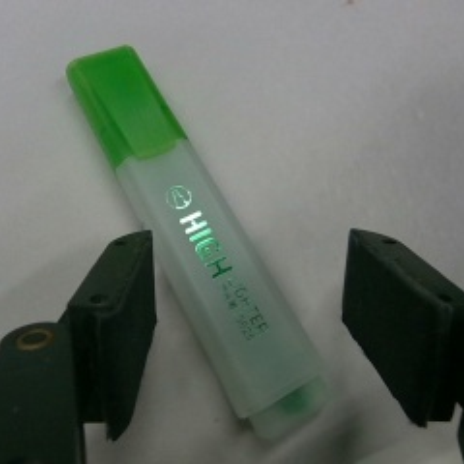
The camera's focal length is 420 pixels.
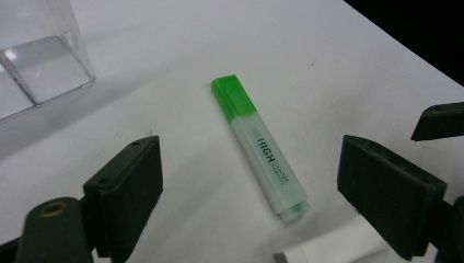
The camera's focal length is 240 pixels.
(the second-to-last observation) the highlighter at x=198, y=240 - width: 0.9 in
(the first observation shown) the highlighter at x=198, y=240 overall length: 4.7 in
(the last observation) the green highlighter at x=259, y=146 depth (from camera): 6.8 in
